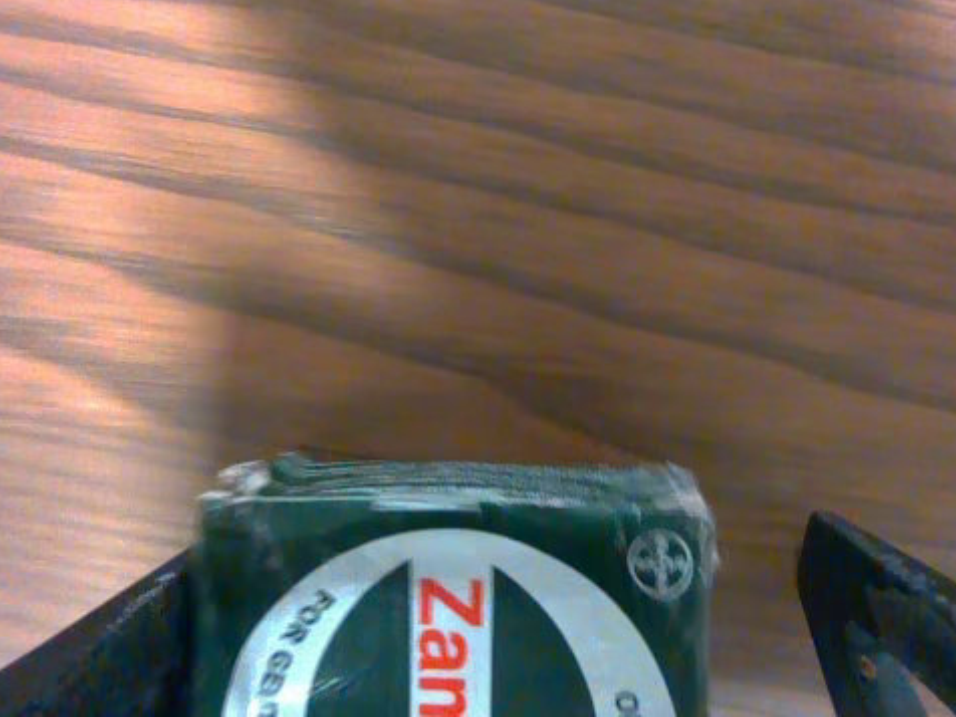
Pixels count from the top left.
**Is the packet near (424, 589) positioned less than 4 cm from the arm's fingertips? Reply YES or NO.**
YES

